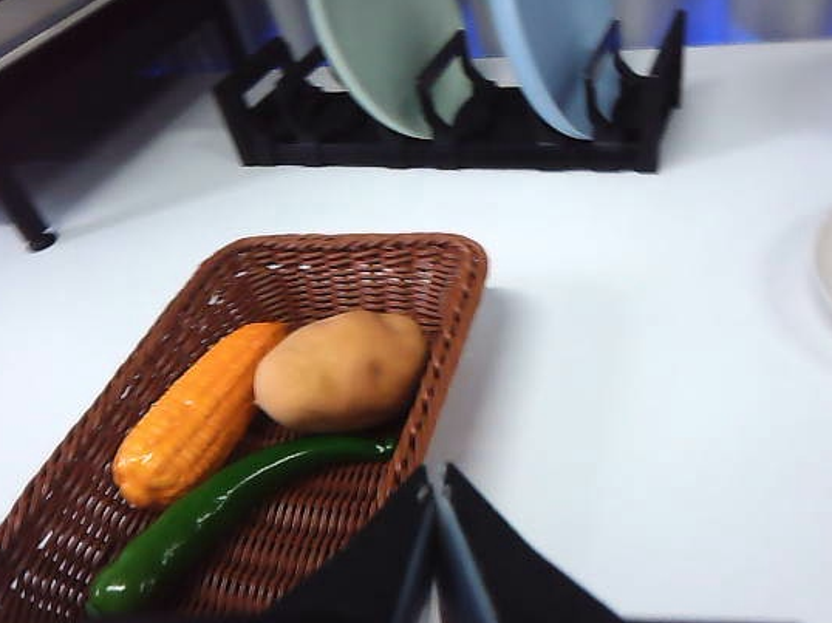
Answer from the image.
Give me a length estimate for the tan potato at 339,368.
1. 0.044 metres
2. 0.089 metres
2.
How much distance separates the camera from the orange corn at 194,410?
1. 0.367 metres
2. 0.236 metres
1.
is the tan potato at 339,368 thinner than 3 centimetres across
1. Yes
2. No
2.
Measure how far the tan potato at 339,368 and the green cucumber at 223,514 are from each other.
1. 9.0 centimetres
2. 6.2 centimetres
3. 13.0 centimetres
1.
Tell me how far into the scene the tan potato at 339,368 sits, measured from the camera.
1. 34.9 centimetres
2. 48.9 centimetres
1.
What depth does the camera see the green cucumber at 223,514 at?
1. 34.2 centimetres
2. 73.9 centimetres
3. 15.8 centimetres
1.
